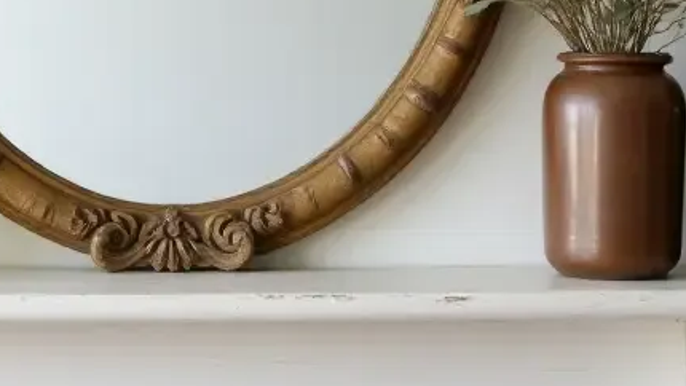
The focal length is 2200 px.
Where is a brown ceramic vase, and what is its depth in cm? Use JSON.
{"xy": [615, 168], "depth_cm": 172.8}
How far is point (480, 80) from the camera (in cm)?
185.8
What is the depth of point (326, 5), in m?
1.850
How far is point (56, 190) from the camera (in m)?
1.827
